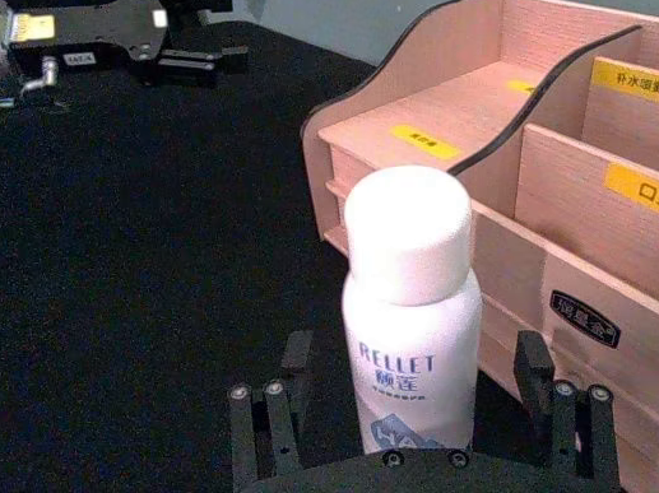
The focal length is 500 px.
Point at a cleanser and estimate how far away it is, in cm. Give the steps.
Location: (411, 303)
Edges: (342, 315), (481, 315)
Size in the image = 481 - 342 = 139 px
Actual size ≈ 4.2 cm
Depth = focal length × actual size / size in the image = 500 × 4.2 / 139 = 15.1 cm
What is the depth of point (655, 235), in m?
0.22
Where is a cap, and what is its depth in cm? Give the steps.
Location: (408, 218)
Edges: (408, 166), (408, 305)
Size in the image = 305 - 166 = 139 px
Actual size ≈ 4.1 cm
Depth = focal length × actual size / size in the image = 500 × 4.1 / 139 = 14.7 cm
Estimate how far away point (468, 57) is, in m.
0.37
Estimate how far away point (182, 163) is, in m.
0.46
